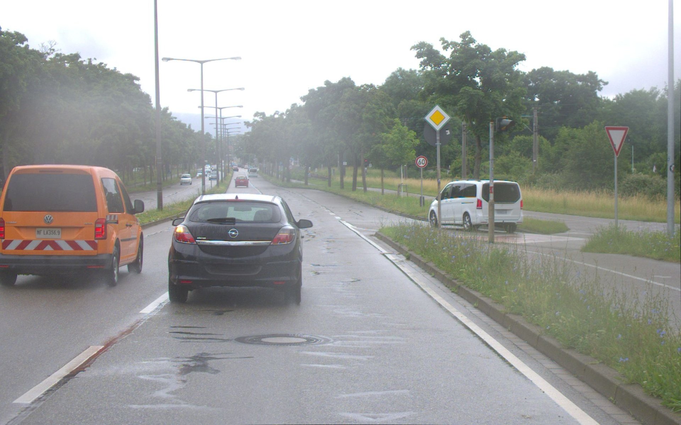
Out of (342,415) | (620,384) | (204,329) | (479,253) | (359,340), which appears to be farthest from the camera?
(479,253)

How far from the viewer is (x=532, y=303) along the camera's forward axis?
13525 mm

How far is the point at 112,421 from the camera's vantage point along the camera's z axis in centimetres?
792

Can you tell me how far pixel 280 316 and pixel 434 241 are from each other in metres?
10.4

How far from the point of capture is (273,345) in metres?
11.8

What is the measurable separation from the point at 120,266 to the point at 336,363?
6.97 metres

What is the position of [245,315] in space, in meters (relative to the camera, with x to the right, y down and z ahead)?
(-1.11, 1.27, 14.50)

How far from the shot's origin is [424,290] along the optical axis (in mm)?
18371

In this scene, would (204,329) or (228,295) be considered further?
(228,295)

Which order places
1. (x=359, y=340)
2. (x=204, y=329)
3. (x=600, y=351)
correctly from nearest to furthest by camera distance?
(x=600, y=351)
(x=359, y=340)
(x=204, y=329)

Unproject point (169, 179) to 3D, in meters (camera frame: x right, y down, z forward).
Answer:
(-7.47, -1.27, 53.61)

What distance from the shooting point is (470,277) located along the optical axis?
60.9 ft

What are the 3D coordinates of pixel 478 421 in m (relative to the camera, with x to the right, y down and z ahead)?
(0.93, 1.40, 8.02)

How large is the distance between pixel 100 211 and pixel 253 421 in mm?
9305

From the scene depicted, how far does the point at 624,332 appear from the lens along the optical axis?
415 inches

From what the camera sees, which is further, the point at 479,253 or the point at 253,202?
the point at 479,253

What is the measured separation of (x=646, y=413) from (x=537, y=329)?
14.2ft

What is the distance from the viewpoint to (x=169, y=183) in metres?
53.7

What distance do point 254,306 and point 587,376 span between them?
6.20 metres

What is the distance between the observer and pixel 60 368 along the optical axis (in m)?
10.2

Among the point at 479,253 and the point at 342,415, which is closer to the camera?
the point at 342,415

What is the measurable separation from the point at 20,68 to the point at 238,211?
59500mm

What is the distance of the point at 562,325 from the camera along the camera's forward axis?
467 inches
